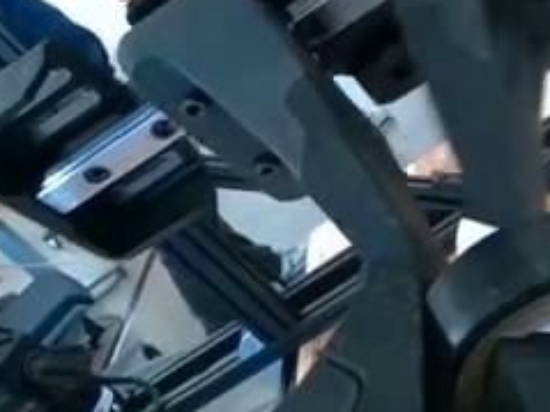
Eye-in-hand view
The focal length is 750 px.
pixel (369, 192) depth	13.0 cm
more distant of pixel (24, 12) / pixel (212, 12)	pixel (24, 12)
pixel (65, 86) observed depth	17.0 cm
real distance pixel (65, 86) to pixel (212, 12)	4.7 cm
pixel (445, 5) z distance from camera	12.2 cm
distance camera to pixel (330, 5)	15.5 cm
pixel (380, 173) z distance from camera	13.2 cm
